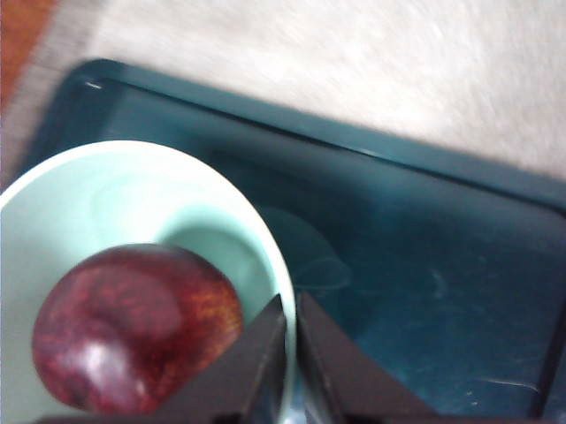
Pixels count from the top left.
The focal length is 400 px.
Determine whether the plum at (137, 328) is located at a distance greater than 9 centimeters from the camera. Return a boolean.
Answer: True
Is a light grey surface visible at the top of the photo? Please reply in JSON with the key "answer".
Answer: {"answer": "yes"}
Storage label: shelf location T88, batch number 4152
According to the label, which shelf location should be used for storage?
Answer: Shelf location T88
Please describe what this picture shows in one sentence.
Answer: The picture shows a dark red, rounded, plum-like item in a pale green bowl-like container, with a dark teal tray-like object beside it and a light grey surface beyond.
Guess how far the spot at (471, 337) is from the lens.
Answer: 14.6 centimeters.
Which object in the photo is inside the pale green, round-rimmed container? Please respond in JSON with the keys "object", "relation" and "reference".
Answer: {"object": "dark red, rounded plum-like item", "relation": "in", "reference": "pale green round-rimmed container"}
